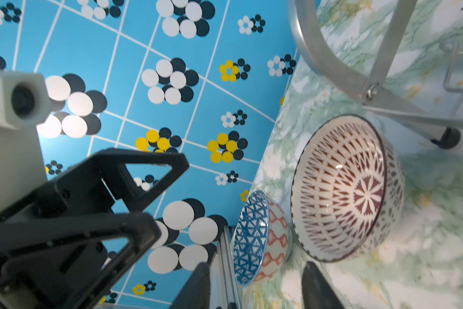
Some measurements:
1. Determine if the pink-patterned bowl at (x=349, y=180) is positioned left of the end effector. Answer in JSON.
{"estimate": false}
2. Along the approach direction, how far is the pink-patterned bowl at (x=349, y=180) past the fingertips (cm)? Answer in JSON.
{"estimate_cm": 12.7}
